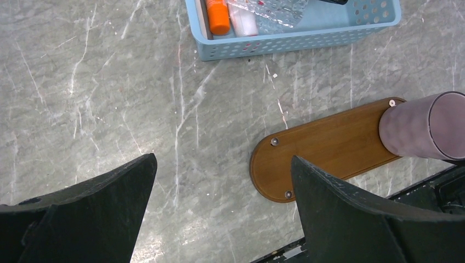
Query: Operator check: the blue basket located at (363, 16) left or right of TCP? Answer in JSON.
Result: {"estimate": "right"}
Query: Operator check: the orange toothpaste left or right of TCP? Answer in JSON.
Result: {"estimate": "left"}
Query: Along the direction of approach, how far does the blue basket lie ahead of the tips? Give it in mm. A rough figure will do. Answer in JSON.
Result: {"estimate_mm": 305}
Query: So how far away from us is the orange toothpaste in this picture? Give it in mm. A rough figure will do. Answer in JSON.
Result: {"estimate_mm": 332}
